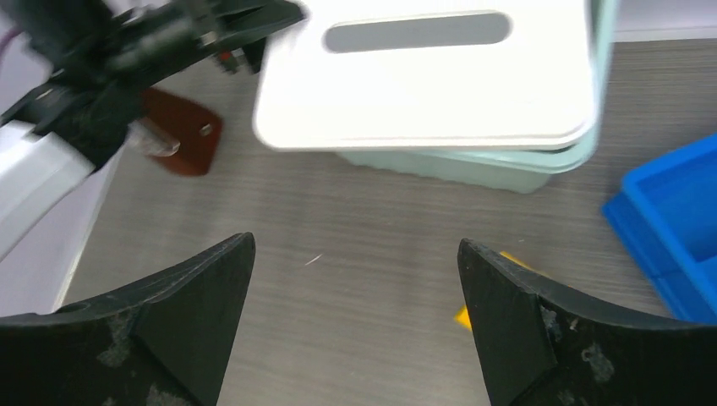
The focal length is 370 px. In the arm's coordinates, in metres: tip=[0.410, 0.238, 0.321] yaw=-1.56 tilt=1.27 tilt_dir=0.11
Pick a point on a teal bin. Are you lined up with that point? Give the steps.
Teal bin: pixel (528, 165)
Where the gripper would land if lowered vertically: (440, 310)
Error right in the picture ≈ 0.095 m
Error up in the picture ≈ 0.099 m
Picture right, in the arm's axes = (cos(yaw), sin(yaw)) = (cos(-1.56), sin(-1.56)) = (0.011, -1.000)
Picture up, in the arm's axes = (-sin(yaw), cos(yaw)) = (1.000, 0.011)
Move = error right × picture right + error up × picture up = 0.095 × (0.011, -1.000) + 0.099 × (1.000, 0.011) = (0.100, -0.094) m
Goal = tip + move = (0.410, 0.238) + (0.100, -0.094) = (0.510, 0.144) m
Length of the move = √(0.100² + (-0.094)²) = 0.137 m
Lined up (within 0.02 m)? 0.137 ≥ 0.02, so no
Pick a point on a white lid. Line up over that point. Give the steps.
White lid: pixel (476, 82)
Where the gripper would land if lowered vertically: (440, 310)
Error right in the picture ≈ 0.064 m
Error up in the picture ≈ 0.173 m
Picture right, in the arm's axes = (cos(yaw), sin(yaw)) = (cos(-1.56), sin(-1.56)) = (0.011, -1.000)
Picture up, in the arm's axes = (-sin(yaw), cos(yaw)) = (1.000, 0.011)
Move = error right × picture right + error up × picture up = 0.064 × (0.011, -1.000) + 0.173 × (1.000, 0.011) = (0.174, -0.062) m
Goal = tip + move = (0.410, 0.238) + (0.174, -0.062) = (0.584, 0.176) m
Length of the move = √(0.174² + (-0.062)²) = 0.185 m
Lined up to begin with (within 0.02 m)? 0.185 ≥ 0.02, so no
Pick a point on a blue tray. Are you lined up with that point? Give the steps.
Blue tray: pixel (681, 192)
Where the gripper would land if lowered vertically: (440, 310)
Error right in the picture ≈ 0.259 m
Error up in the picture ≈ 0.112 m
Picture right, in the arm's axes = (cos(yaw), sin(yaw)) = (cos(-1.56), sin(-1.56)) = (0.011, -1.000)
Picture up, in the arm's axes = (-sin(yaw), cos(yaw)) = (1.000, 0.011)
Move = error right × picture right + error up × picture up = 0.259 × (0.011, -1.000) + 0.112 × (1.000, 0.011) = (0.115, -0.258) m
Goal = tip + move = (0.410, 0.238) + (0.115, -0.258) = (0.525, -0.020) m
Length of the move = √(0.115² + (-0.258)²) = 0.282 m
Lined up (within 0.02 m)? 0.282 ≥ 0.02, so no
